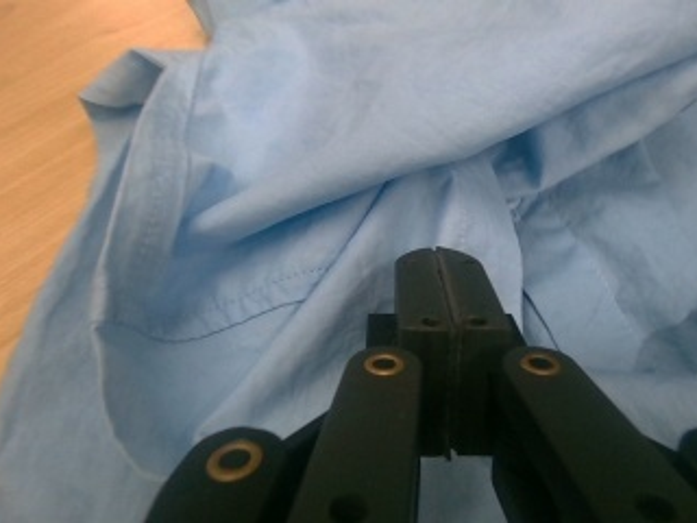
Q: From where this photo was taken, how far away is the spot at (273, 327)?
A: About 13.0cm.
Q: Depth of the spot at (353, 205) from the viewer?
A: About 14.4cm.
Q: What distance is the spot at (678, 216) from the camera at?
A: About 14.3cm.
Q: Tell me the distance from the camera to the spot at (414, 367).
A: About 7.2cm.
Q: Is it the case that the spot at (86, 144) is closer to the camera than the spot at (275, 349)? Answer yes or no.
A: No.
